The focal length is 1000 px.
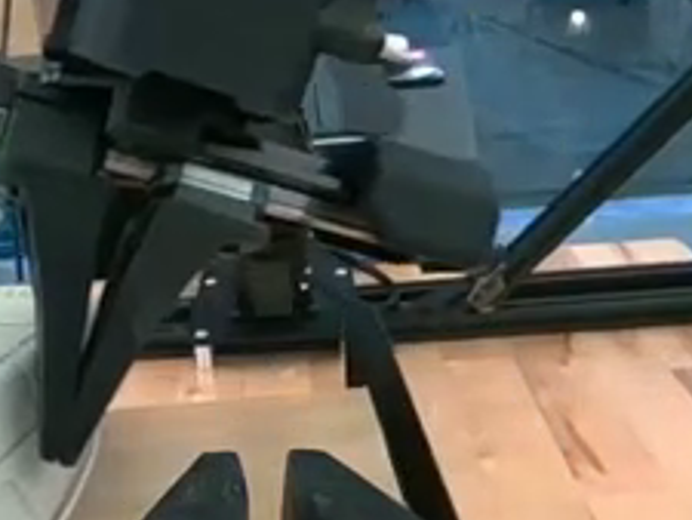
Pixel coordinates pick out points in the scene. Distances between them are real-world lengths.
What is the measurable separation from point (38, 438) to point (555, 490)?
395mm

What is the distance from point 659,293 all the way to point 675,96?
0.156m

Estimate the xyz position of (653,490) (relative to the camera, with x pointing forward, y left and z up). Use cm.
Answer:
(59.9, -17.3, -13.3)

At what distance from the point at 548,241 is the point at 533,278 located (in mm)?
48

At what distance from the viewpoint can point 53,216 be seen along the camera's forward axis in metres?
0.248

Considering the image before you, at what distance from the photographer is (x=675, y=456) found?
24.91 inches

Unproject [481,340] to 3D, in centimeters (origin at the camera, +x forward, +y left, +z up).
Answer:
(80.2, -10.1, -6.3)

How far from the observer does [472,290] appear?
2.669 feet

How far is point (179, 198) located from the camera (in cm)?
25.5

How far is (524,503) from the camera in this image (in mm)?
587

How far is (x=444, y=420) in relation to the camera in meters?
0.682

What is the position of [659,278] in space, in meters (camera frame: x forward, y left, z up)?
(0.854, -0.247, -0.017)

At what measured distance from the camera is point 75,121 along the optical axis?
0.816 ft

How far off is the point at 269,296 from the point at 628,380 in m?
0.261

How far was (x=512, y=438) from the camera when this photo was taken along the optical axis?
25.89 inches

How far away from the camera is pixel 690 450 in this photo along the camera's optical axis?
640 mm
